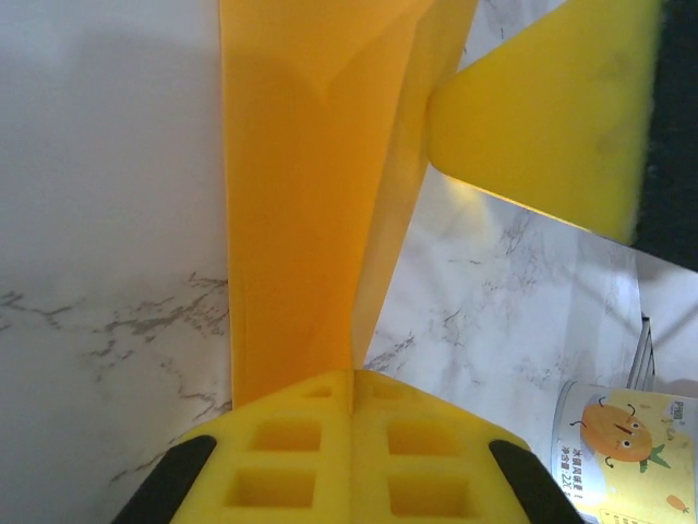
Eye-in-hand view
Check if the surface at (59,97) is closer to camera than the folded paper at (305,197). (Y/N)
Y.

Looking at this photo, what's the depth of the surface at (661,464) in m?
0.197 m, roughly.

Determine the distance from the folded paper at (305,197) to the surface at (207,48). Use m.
They're about 0.035 m apart.

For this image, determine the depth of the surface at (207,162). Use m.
About 0.080 m from the camera.

